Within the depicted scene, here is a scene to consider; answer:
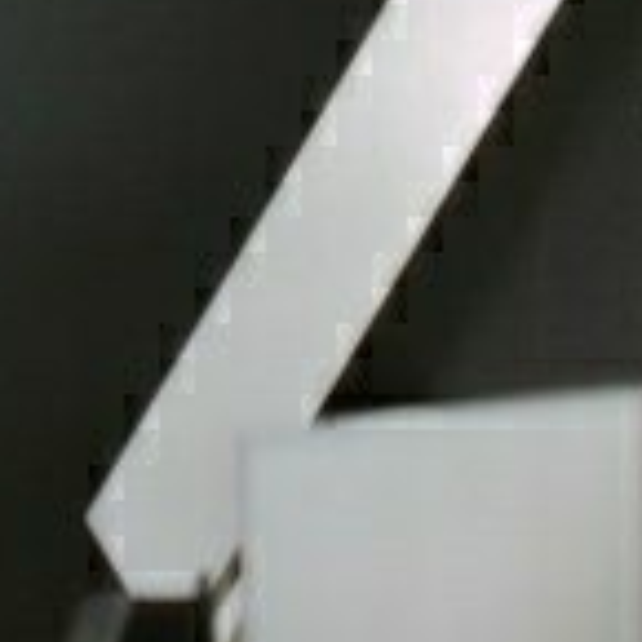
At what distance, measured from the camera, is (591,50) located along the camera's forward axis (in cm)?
14.3

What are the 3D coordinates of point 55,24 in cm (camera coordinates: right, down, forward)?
(-5.5, -3.5, 15.0)

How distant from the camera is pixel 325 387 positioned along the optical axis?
120mm

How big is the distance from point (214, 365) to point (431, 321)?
0.165 ft

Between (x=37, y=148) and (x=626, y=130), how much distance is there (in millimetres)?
124

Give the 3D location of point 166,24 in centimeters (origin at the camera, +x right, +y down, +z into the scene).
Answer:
(-3.2, -3.5, 14.8)

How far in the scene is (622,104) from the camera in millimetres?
143

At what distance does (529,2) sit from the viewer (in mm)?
114

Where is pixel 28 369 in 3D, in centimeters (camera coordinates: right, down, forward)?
(-6.1, 0.6, 15.4)

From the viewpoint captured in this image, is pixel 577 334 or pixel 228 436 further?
pixel 577 334

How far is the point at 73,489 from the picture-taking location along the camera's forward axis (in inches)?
6.11

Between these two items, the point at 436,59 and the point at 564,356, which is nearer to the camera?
the point at 436,59

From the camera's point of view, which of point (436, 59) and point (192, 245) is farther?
point (192, 245)

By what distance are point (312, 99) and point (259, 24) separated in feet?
0.046

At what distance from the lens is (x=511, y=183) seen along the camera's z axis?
146mm

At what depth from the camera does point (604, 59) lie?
0.469 feet

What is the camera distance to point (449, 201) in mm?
147

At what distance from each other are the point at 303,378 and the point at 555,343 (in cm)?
6.0

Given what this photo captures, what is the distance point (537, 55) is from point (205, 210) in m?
0.073

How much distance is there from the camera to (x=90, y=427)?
6.07 inches

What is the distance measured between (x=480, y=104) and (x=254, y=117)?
0.052 metres
